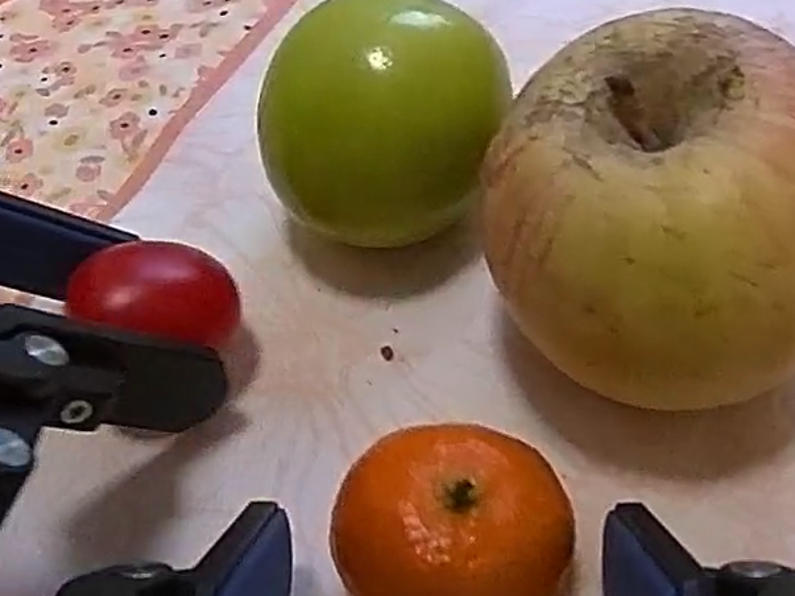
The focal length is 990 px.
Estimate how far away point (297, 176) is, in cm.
20.2
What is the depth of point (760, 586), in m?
0.098
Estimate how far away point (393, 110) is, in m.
0.192
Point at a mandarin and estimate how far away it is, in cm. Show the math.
Pixel: (451, 525)
Opposite edges: (330, 540), (574, 540)
Size in the image = 574 - 330 = 244 px
Real size ≈ 3.9 cm
Distance = focal length · real size / size in the image = 990 · 3.9 / 244 = 15.8 cm
